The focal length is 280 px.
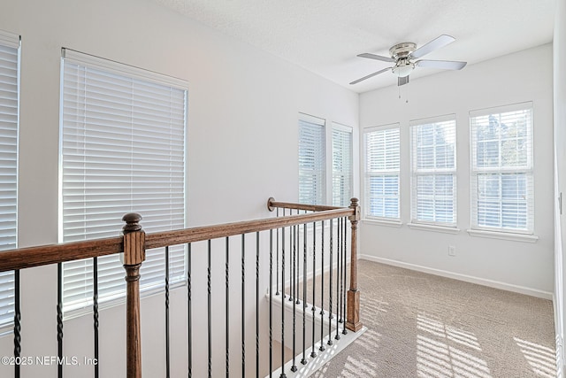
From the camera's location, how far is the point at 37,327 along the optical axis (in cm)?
176

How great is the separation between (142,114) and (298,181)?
1883mm

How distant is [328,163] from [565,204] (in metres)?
2.66

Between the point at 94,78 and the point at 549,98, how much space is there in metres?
4.23

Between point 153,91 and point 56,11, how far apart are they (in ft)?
2.40

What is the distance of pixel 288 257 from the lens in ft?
10.9

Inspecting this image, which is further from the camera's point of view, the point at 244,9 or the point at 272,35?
the point at 272,35

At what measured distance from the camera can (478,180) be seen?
342 cm

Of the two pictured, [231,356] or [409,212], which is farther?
[409,212]

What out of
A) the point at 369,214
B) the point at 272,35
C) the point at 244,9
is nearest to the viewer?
the point at 244,9

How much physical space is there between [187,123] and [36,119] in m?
1.03

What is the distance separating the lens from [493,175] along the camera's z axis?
331 centimetres

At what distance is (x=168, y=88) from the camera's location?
2.40 meters

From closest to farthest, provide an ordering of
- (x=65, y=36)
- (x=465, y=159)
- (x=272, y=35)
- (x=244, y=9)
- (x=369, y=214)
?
(x=65, y=36), (x=244, y=9), (x=272, y=35), (x=465, y=159), (x=369, y=214)

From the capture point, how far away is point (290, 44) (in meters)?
2.98

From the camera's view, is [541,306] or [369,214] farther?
[369,214]

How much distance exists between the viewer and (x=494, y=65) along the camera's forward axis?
3.27m

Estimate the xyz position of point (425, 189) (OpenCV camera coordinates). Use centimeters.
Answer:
(199, 1, 390)

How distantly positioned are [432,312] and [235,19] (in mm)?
3260

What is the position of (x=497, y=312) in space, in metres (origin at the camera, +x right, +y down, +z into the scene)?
(2.03, 1.16, 2.65)

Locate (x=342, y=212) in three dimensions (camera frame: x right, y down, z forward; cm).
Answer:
(46, 18, 215)

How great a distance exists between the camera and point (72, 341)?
75.0 inches

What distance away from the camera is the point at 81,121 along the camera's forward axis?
196cm
